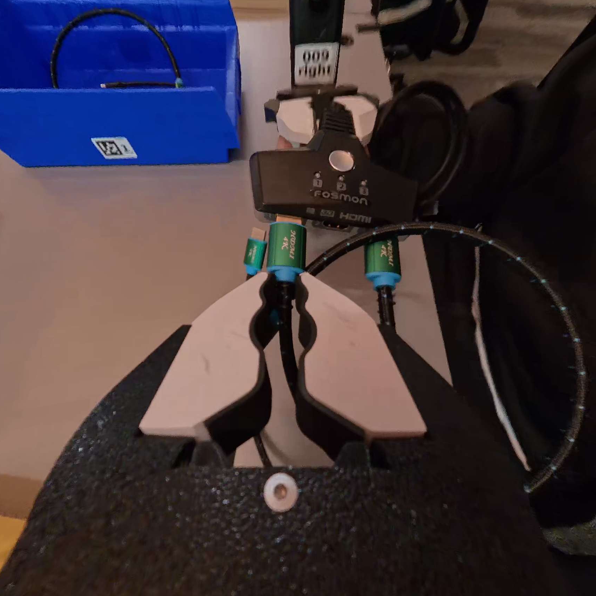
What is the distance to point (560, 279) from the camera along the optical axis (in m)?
0.291

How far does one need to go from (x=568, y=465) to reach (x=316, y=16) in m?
0.486

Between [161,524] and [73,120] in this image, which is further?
[73,120]

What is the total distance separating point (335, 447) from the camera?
71 mm

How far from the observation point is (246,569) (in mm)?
40

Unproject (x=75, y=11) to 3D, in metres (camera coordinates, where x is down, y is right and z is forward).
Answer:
(-0.372, -0.290, 0.353)

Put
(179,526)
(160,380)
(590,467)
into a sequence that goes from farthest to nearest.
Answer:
(590,467), (160,380), (179,526)

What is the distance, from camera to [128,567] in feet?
0.129

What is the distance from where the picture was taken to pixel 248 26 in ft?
1.587

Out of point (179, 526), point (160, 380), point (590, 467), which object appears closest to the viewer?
point (179, 526)

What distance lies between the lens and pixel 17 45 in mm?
349

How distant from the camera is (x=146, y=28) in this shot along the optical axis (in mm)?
375

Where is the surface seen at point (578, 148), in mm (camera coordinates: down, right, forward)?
(-142, 266, 284)

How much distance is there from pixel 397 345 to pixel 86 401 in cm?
29.9

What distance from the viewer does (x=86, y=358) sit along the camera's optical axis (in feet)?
0.887

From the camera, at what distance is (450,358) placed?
0.355m

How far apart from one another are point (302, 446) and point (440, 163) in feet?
1.110

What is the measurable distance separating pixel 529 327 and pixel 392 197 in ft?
0.818

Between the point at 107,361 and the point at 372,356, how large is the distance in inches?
11.36

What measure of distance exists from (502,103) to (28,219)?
58.6cm

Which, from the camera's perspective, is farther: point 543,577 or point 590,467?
point 590,467

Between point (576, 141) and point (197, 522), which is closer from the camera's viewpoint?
point (197, 522)

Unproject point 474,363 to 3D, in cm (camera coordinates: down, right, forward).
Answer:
(8.0, 21.3, 35.4)
